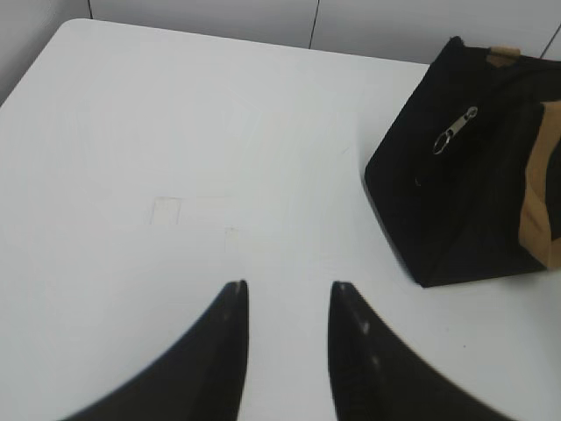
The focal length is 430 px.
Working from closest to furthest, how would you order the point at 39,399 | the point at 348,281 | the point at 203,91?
the point at 39,399 < the point at 348,281 < the point at 203,91

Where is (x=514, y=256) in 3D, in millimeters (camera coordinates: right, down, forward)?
(218, 55, 409)

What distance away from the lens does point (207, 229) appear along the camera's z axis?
1.386 feet

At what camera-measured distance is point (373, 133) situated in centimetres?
56.6

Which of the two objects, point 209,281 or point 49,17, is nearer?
point 209,281

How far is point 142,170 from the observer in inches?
18.20

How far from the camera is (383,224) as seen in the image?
46.3 centimetres

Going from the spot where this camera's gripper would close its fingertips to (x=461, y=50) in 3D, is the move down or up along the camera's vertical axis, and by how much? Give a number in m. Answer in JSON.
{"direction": "up", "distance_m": 0.154}

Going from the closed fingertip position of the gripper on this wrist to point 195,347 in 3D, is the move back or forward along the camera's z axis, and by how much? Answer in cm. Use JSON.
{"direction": "back", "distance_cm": 3.7}

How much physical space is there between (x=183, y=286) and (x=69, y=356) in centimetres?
9.9

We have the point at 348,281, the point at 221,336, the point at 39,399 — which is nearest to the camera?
the point at 221,336

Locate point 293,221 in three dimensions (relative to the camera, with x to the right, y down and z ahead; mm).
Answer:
(11, 24, 447)

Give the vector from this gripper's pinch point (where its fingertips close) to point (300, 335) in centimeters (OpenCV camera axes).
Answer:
(1.2, 8.3, 24.4)

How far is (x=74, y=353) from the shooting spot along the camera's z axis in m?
0.325

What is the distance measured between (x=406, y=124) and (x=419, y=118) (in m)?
0.021

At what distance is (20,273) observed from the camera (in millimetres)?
362

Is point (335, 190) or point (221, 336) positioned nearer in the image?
point (221, 336)

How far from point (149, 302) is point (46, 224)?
12.8cm

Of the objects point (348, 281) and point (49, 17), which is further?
point (49, 17)

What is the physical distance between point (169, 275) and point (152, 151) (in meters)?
0.166

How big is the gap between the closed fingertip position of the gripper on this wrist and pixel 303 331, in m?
0.260

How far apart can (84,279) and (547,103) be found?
0.385 m

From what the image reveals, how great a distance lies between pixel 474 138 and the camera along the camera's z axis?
1.126 ft

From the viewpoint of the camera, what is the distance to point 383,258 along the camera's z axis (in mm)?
433

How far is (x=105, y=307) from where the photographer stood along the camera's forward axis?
0.353m

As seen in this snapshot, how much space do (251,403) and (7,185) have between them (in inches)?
12.23

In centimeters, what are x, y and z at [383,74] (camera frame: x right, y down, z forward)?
(15.5, -19.0, 66.5)
